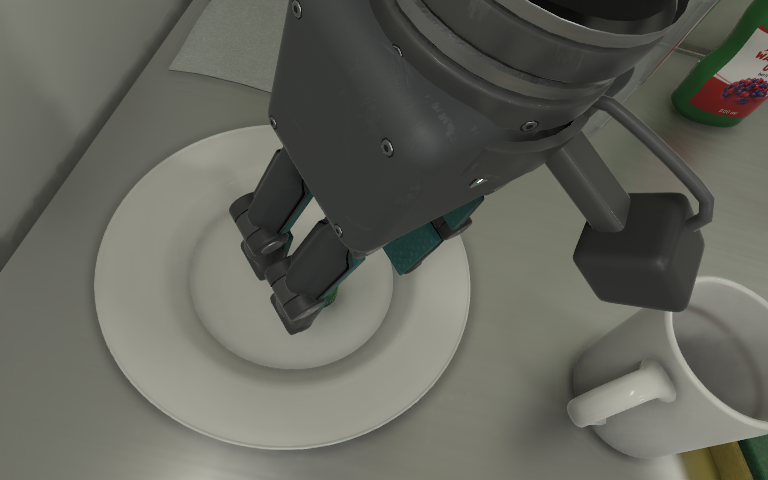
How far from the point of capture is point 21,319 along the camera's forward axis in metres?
0.273

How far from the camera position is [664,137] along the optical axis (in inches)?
18.95

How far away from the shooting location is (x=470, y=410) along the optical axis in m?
0.298

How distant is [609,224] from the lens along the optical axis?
127mm

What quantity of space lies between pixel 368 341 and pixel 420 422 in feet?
0.182

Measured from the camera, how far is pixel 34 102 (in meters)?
0.301

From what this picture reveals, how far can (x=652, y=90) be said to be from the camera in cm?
52.0

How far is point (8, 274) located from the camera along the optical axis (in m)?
0.285

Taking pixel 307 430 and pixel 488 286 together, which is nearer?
pixel 307 430

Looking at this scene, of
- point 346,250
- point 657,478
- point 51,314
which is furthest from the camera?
point 657,478

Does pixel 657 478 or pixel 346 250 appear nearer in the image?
pixel 346 250

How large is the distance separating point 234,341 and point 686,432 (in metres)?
0.244

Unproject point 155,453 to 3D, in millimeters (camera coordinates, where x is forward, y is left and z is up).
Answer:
(253, 116, -109)

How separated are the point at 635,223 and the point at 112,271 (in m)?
0.261

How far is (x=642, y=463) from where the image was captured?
303 millimetres

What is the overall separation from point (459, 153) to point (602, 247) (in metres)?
0.051

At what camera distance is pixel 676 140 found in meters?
0.483

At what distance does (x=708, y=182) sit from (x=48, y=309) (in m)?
0.529

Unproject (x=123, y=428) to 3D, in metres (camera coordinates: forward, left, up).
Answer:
(0.256, 0.134, -0.097)

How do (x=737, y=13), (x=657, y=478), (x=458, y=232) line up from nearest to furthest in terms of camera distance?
(x=458, y=232) < (x=657, y=478) < (x=737, y=13)

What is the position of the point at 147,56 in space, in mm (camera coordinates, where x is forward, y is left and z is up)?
(426, 203, 158)

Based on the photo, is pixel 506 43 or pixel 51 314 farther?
pixel 51 314

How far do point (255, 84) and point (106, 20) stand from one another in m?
0.110
